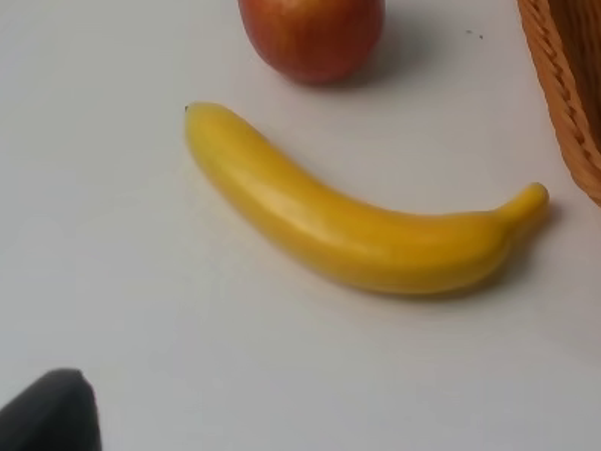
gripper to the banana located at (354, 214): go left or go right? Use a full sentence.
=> To grasp the banana located at (354, 214), the jaws have to slide left.
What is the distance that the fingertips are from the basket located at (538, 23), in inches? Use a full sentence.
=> Right now, the basket located at (538, 23) is 13.9 in from the gripper tips.
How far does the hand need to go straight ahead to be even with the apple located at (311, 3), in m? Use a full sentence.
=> The approach depth from the fingertips to the apple located at (311, 3) is about 0.360 m.
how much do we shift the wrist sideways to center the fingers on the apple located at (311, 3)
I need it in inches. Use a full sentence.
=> The side-to-side move that centers the gripper on the apple located at (311, 3) is 1.3 in to the left.
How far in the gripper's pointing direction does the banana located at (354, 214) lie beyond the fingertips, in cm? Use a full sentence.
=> For the fingertips to be even with the banana located at (354, 214), the arm must advance 27.9 cm.
